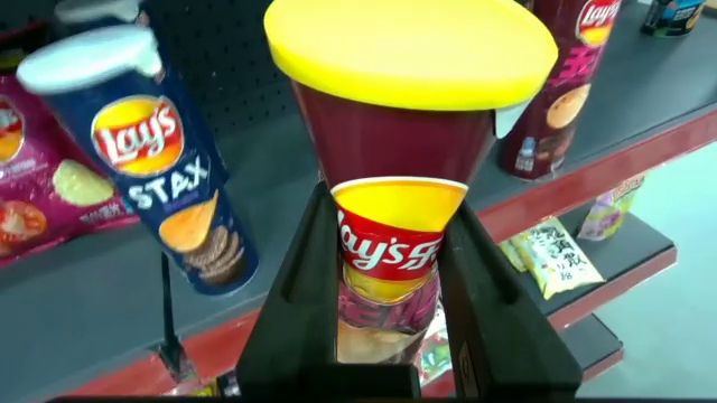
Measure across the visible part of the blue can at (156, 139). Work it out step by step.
True span ~ 20.0 cm
Edge pixels: (69, 37), (257, 258)
Span in pixels = sqrt((257 - 69)**2 + (258 - 37)**2) = 290 px
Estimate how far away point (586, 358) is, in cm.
101.7
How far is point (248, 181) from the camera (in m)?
0.423
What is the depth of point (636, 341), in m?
1.142
